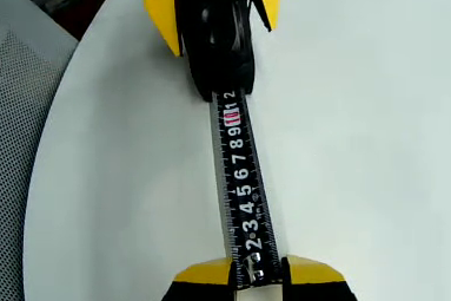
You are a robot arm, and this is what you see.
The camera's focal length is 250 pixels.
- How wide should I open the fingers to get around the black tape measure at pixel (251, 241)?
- 24 mm
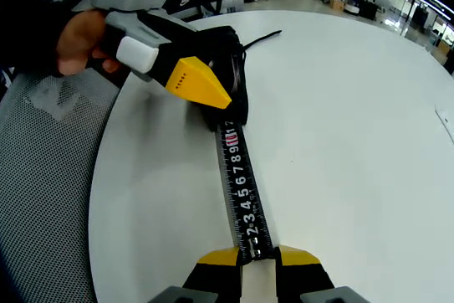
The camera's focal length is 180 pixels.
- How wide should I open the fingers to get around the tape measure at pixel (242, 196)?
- 25 mm
